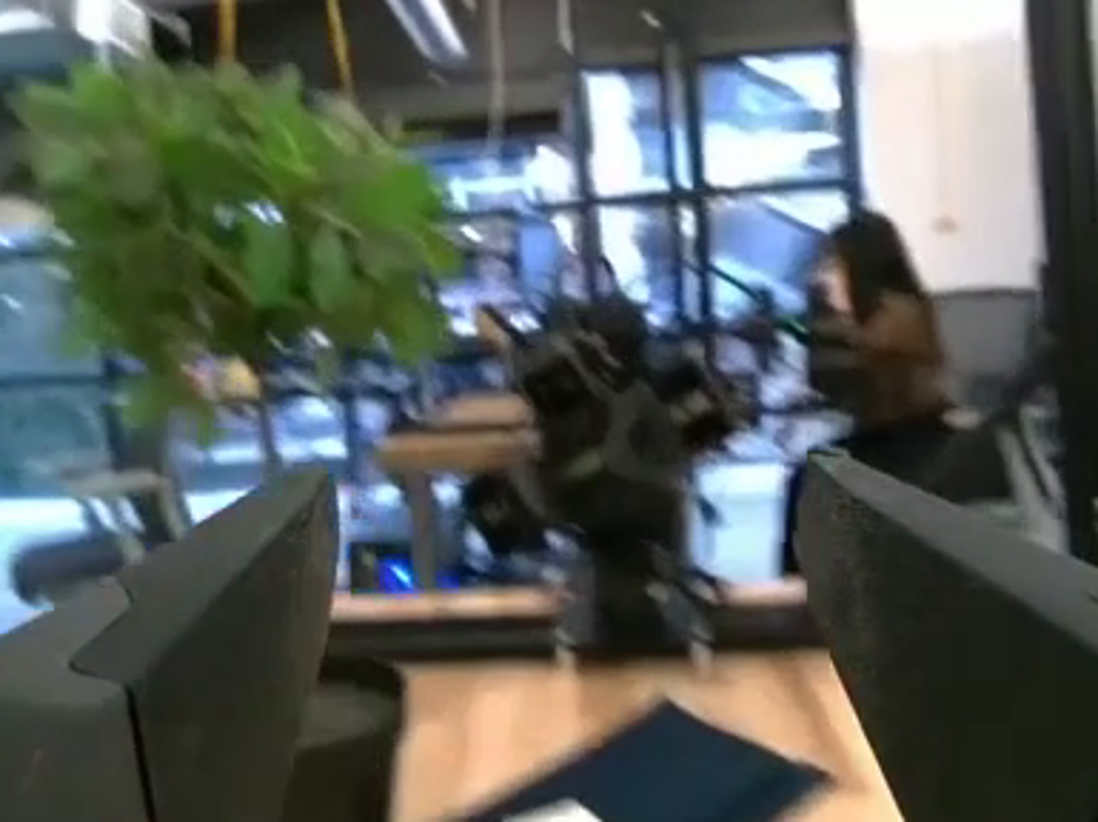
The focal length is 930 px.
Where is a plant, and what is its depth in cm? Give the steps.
Position in the image: (246, 209)
Opposite edges: (74, 274), (415, 162)
Apparent size = √((415 - 74)² + (274 - 162)²) = 359 px
Real size ≈ 16.9 cm
Distance from the camera = focal length · real size / apparent size = 930 · 16.9 / 359 = 43.8 cm
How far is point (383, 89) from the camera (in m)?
4.958
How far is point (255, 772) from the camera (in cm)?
8.1
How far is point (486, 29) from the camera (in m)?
4.907
